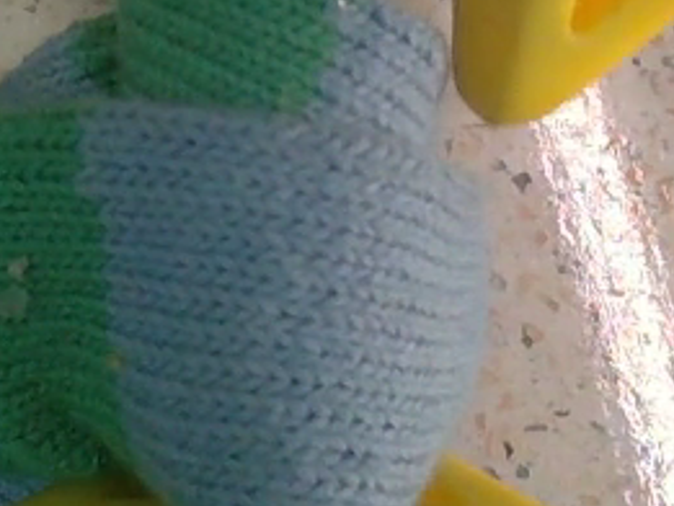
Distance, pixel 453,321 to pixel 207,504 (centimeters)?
2.0 cm
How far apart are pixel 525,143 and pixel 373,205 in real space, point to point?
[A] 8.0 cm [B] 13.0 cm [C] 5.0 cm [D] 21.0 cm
A
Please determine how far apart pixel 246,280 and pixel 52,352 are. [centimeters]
1.5 cm
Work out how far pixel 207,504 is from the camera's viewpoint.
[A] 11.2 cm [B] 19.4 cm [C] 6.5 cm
C
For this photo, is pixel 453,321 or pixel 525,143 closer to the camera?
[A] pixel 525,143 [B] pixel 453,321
B
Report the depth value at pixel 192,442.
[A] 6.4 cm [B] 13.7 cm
A
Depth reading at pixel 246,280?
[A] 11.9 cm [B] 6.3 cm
B
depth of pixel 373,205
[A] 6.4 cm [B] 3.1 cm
A
